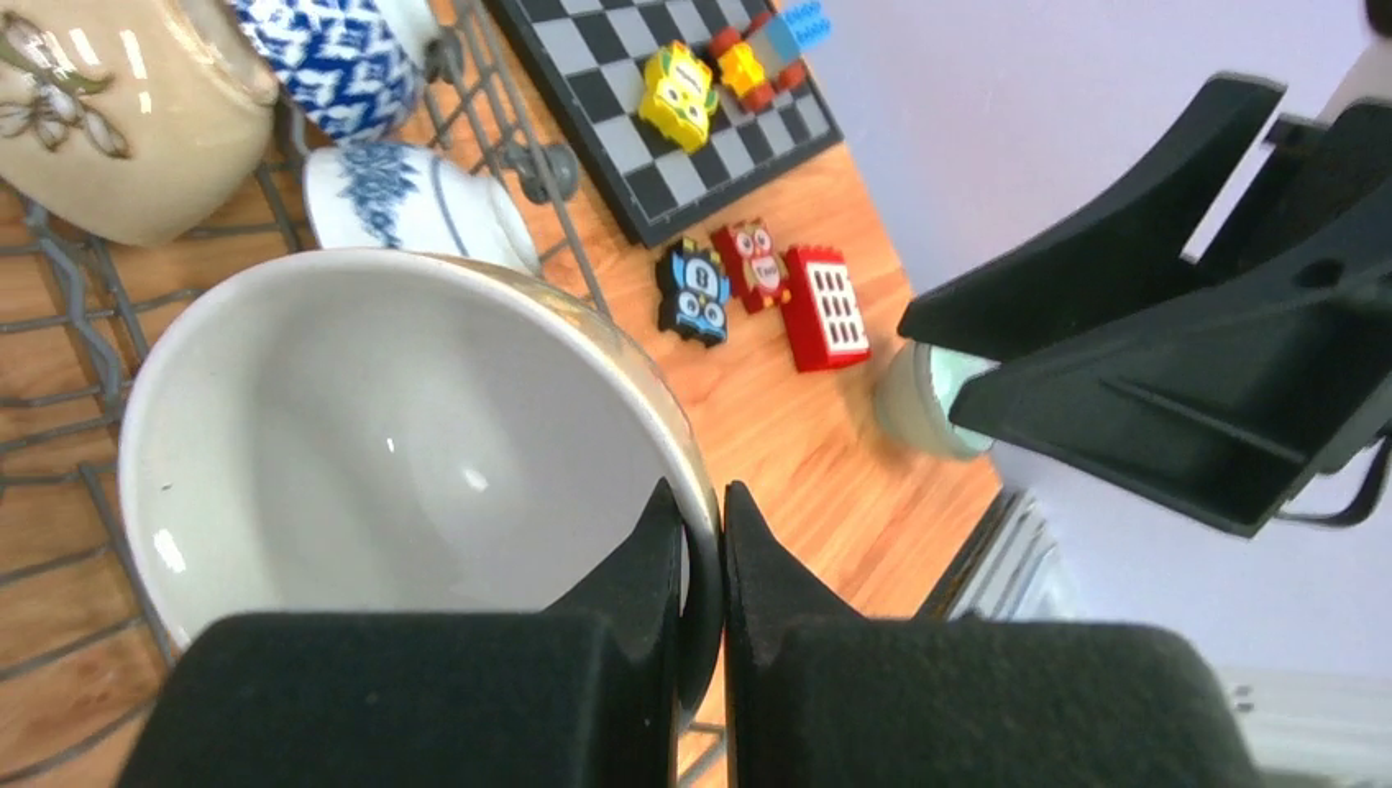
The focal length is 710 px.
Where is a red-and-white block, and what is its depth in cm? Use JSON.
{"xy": [824, 324], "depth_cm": 55.5}
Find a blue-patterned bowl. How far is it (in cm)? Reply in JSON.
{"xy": [340, 48], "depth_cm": 27.8}
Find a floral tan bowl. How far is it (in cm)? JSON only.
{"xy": [137, 86], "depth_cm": 21.6}
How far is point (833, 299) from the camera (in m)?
0.573
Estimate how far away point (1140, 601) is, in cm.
78.0
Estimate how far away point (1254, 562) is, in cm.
69.6
